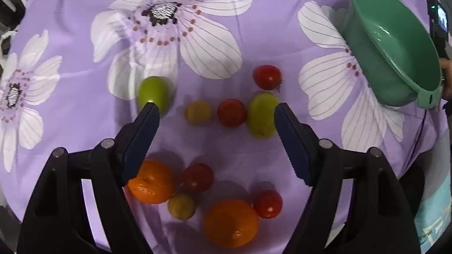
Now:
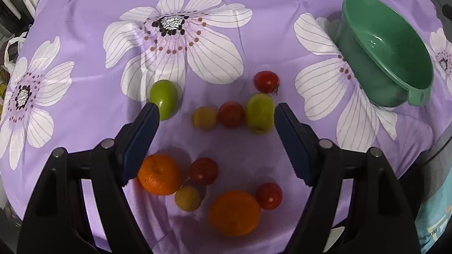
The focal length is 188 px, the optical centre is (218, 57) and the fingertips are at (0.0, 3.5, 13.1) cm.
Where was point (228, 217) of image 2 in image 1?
[226, 229]
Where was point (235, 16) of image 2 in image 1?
[233, 3]
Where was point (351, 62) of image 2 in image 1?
[359, 57]
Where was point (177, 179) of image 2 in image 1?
[169, 187]
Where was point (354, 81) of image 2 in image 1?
[362, 78]
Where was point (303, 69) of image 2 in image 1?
[307, 63]
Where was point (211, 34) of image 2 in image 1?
[206, 23]
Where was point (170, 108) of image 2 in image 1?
[161, 107]
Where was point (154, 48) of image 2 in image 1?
[144, 39]
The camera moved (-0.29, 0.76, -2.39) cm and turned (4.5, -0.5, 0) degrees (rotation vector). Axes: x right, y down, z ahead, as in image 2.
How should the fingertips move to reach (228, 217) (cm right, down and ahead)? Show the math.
In image 1: (226, 229)
Lens distortion: too large to triangulate
Depth by eye ~ 10.6 cm
Right of the camera ~ 0.7 cm
Down from the camera ~ 12.4 cm
Offset = (right, down, depth) - fingertips = (0.7, 12.4, 10.6) - (0.0, 3.5, 13.1) = (0.7, 8.9, -2.5) cm
Would closing now pinch that exact spot? no
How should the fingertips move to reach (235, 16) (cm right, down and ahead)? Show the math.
In image 1: (233, 3)
Lens distortion: small
Without the rotation = (233, 3) rotated by (-4.5, 0.5, 0) degrees = (234, 19)
Parallax in y = 19 - 16 = 3 px, too small to triangulate
Depth by eye ~ 26.6 cm
Right of the camera = (x - centre x) * depth / focal length = (235 - 218) * 26.6 / 188 = 2.4 cm
Down from the camera = (y - centre y) * depth / focal length = (16 - 57) * 26.6 / 188 = -5.8 cm
Offset = (right, down, depth) - fingertips = (2.4, -5.8, 26.6) - (0.0, 3.5, 13.1) = (2.4, -9.3, 13.5) cm
Would closing now pinch that exact spot? no
